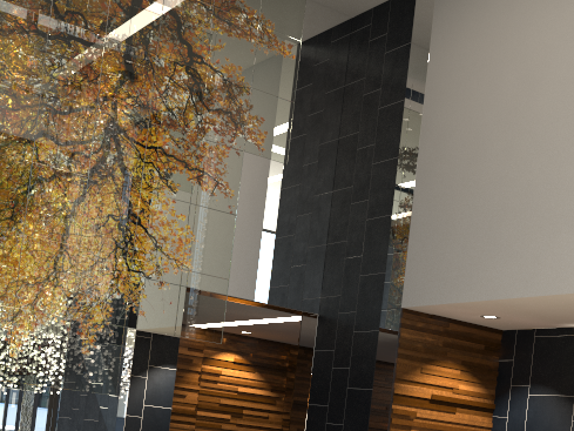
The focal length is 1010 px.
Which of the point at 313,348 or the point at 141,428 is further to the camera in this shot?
the point at 313,348

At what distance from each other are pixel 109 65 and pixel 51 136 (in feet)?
2.62

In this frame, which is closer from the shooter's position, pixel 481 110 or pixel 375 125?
pixel 481 110

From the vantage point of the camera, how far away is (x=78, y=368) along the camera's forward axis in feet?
26.5

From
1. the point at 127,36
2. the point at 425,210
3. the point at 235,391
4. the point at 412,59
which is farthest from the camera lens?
the point at 235,391

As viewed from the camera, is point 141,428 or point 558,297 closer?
point 558,297

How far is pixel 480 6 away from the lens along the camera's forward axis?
30.8ft

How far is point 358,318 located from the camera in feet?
32.4

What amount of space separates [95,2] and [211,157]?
1497mm

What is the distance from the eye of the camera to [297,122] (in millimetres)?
10641

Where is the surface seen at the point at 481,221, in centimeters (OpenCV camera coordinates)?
(166, 5, 869)

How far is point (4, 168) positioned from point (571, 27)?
4.54 metres

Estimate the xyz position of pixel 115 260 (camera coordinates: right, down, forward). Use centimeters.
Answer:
(-138, 37, 838)

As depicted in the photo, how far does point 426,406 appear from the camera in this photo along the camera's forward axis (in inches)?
368

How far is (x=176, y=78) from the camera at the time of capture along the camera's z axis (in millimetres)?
8909

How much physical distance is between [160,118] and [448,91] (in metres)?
2.63

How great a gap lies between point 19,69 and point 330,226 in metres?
3.69

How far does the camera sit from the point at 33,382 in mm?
7868

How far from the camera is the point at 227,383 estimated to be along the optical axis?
1310 cm

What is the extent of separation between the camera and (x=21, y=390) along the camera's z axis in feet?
28.6

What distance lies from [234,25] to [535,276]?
3432 mm

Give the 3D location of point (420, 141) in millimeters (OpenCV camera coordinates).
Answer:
(1249, -668, 9678)

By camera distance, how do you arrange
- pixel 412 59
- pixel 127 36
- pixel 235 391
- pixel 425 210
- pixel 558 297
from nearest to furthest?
1. pixel 558 297
2. pixel 127 36
3. pixel 425 210
4. pixel 412 59
5. pixel 235 391
